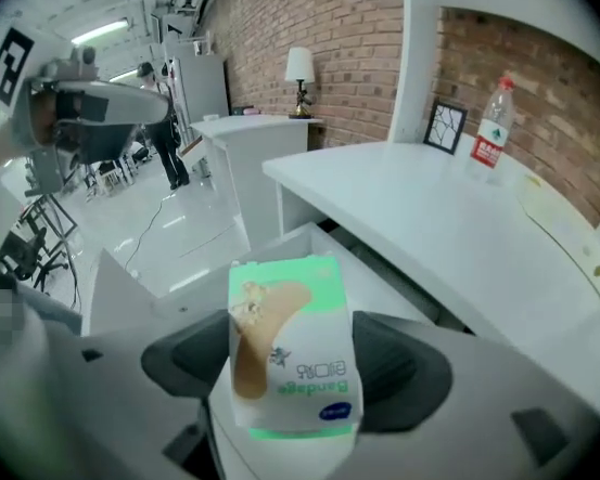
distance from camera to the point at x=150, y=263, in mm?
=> The camera is 987 millimeters from the point at x=150, y=263.
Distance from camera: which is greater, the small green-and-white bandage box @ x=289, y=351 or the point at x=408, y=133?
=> The point at x=408, y=133, I'd say.
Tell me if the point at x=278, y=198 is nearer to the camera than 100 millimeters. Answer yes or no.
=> No
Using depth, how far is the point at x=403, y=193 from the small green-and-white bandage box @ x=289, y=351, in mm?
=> I'd say 185 millimeters.
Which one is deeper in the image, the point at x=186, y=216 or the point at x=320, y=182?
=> The point at x=186, y=216, by depth.
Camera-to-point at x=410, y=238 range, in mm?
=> Looks like 115 millimeters.
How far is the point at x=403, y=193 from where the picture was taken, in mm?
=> Estimated at 165 millimeters.
